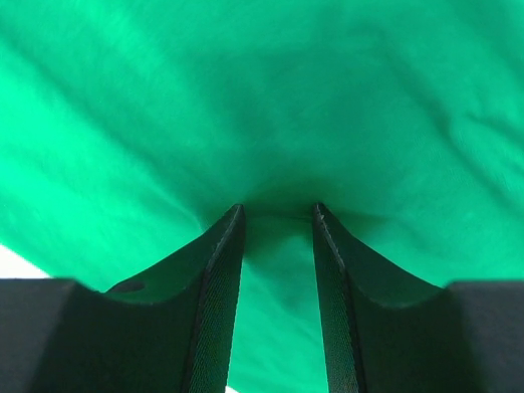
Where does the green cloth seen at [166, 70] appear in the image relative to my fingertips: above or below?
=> The green cloth seen at [166, 70] appears above the fingertips in the image.
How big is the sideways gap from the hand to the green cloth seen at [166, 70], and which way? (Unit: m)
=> 0.035 metres left to line up with the green cloth seen at [166, 70].
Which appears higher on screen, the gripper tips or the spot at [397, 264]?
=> The gripper tips are higher in the shot.
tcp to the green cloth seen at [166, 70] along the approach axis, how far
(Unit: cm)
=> Still 2.1 centimetres.
